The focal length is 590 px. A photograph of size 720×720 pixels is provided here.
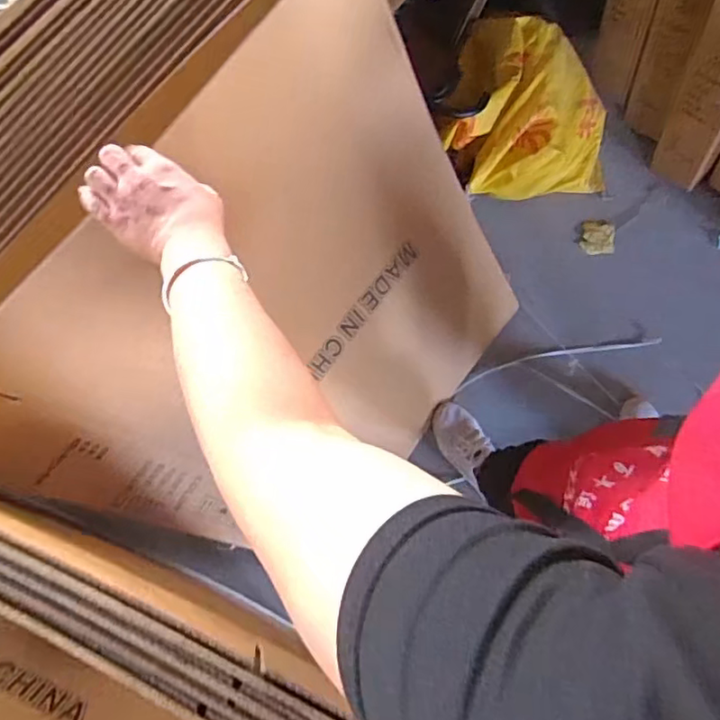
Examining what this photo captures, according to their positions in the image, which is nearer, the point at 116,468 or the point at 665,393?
the point at 116,468

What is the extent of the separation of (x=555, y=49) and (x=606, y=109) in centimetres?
22.6

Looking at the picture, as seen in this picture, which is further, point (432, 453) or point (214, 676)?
point (432, 453)

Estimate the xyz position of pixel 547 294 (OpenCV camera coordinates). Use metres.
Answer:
(0.412, -0.157, 1.306)

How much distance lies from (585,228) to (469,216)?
378 mm

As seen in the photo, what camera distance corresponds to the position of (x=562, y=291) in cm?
131.0

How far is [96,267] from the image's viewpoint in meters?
0.584

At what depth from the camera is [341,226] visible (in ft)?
2.933

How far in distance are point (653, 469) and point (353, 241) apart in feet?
1.699

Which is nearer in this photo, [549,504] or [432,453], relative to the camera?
[549,504]

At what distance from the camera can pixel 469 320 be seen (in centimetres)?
126.0

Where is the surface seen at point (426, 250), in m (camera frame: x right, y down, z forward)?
(0.128, -0.220, 1.126)

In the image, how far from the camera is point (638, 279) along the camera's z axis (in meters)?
1.322

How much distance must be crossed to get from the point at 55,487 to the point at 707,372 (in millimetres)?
1237

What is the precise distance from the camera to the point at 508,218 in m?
1.301

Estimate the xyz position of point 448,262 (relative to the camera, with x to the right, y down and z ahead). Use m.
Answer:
(0.175, -0.204, 1.166)

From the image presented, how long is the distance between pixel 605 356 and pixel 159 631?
1.124m

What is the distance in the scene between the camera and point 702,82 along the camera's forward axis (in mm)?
1033

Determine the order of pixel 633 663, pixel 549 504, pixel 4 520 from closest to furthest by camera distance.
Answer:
pixel 633 663, pixel 4 520, pixel 549 504

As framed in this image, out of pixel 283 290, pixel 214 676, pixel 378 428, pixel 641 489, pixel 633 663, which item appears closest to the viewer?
pixel 633 663

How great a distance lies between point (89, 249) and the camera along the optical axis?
565 mm

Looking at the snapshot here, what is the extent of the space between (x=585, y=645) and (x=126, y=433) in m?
0.691

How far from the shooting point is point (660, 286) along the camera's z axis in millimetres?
1317
